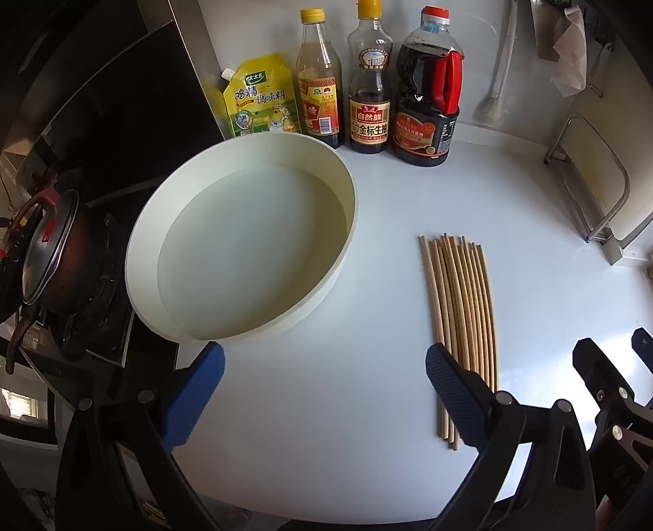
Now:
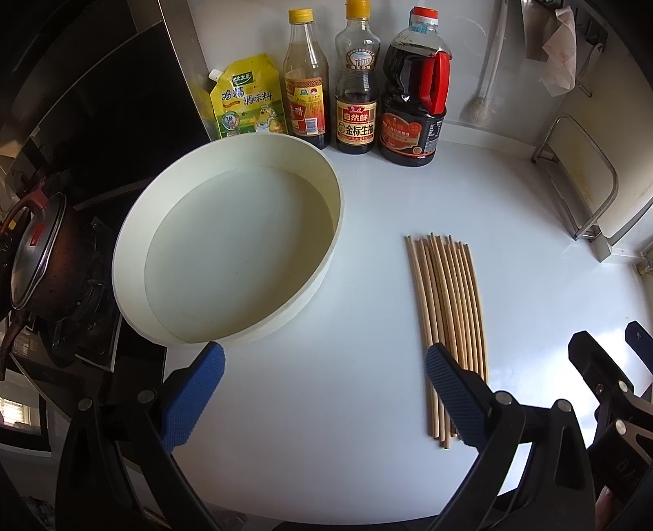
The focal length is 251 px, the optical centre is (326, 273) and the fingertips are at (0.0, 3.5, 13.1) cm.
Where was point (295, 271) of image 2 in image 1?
[308, 271]
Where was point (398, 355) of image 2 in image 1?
[410, 356]
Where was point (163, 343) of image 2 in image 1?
[175, 339]
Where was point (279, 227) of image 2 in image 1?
[293, 226]
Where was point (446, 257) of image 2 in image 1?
[459, 258]
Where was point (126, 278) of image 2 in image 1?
[139, 275]
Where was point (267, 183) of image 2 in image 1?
[281, 182]
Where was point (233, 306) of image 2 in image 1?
[245, 304]
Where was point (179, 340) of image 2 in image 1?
[191, 337]
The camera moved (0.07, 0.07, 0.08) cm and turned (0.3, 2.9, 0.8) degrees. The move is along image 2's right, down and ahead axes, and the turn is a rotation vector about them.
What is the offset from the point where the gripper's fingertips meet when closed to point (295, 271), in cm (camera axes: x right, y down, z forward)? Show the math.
Match in image 1: (308, 271)
Lens distortion: small
Corrected for the turn = (308, 271) rotated by (-0.3, -2.9, -0.8) degrees = (295, 273)
Shift in y = 273 − 271 = 2 px, too small to triangulate
Depth ≈ 26.8 cm
Right of the camera = (x − centre x) × depth / focal length = (295 − 326) × 26.8 / 251 = -3.3 cm
Down from the camera = (y − centre y) × depth / focal length = (271 − 273) × 26.8 / 251 = -0.2 cm
Offset = (right, down, depth) − fingertips = (-3.3, -0.2, 26.8) − (0.0, 3.5, 13.1) = (-3.3, -3.7, 13.7) cm
Would the fingertips close on that exact spot? no
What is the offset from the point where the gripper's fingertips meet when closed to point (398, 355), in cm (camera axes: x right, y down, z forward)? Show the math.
Match in image 1: (410, 356)
Lens distortion: small
Corrected for the turn = (410, 356) rotated by (-0.3, -2.9, -0.8) degrees = (397, 355)
Shift in x = 397 − 398 = -1 px, too small to triangulate
Depth ≈ 24.5 cm
Right of the camera ≈ 7.6 cm
Down from the camera ≈ 8.7 cm
Offset = (right, down, depth) − fingertips = (7.6, 8.7, 24.5) − (0.0, 3.5, 13.1) = (7.6, 5.2, 11.4) cm
Would the fingertips close on that exact spot? no
